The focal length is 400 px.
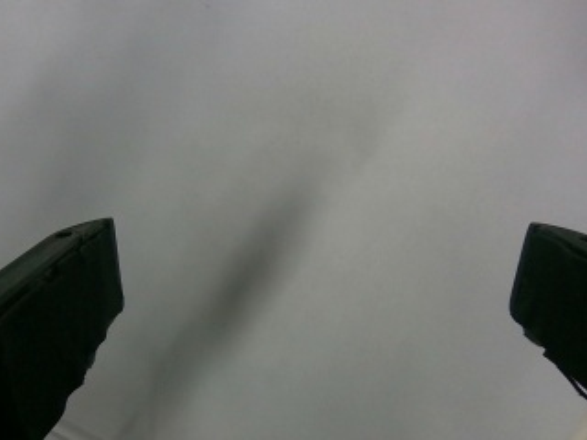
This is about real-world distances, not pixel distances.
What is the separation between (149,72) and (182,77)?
13 mm

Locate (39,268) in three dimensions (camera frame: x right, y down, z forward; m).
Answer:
(-0.043, 0.008, 0.066)

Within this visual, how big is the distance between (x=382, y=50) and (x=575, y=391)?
7.70 inches

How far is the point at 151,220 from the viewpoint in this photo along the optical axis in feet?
0.535

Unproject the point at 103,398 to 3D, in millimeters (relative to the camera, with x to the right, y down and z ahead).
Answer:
(-80, 75, 164)

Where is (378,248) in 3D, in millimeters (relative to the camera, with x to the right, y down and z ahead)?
(38, 13, 182)

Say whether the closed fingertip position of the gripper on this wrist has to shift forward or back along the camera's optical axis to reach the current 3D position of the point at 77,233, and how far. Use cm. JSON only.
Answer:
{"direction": "back", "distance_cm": 3.5}

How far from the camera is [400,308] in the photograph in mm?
186

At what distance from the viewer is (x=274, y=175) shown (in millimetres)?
171

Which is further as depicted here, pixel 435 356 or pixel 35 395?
pixel 435 356

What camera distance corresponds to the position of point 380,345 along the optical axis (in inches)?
7.29

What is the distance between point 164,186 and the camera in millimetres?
163

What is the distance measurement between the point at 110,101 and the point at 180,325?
0.097m

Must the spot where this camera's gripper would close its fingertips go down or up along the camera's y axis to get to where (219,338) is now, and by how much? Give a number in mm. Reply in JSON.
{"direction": "down", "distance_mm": 44}

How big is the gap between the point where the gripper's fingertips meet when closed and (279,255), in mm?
62

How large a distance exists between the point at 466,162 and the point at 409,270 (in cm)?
5.7

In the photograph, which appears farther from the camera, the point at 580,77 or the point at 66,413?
the point at 580,77

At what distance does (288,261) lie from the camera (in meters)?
0.175

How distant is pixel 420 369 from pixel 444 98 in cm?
12.7

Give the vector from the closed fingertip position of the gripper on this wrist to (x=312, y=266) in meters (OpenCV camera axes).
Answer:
(0.003, 0.013, 0.063)

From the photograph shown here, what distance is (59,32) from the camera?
15.3cm

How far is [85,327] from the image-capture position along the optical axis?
0.247ft

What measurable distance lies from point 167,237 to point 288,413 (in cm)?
9.6

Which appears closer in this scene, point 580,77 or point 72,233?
point 72,233

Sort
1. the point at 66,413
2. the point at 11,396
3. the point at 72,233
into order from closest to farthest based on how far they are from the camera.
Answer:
1. the point at 11,396
2. the point at 72,233
3. the point at 66,413

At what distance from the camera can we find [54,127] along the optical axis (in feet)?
0.506

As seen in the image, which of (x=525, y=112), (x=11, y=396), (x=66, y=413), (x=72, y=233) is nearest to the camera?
(x=11, y=396)
